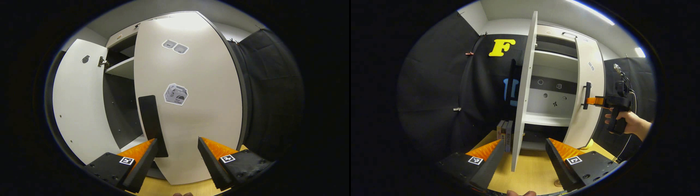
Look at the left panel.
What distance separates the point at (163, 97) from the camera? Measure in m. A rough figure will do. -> about 0.19 m
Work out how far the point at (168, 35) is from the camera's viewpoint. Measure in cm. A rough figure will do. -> about 18 cm
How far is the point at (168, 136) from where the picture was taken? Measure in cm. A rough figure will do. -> about 19 cm
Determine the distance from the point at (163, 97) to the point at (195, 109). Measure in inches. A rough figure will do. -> about 3 in
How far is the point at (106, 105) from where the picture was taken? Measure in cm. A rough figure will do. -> about 31 cm
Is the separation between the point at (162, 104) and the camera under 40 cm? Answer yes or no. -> yes
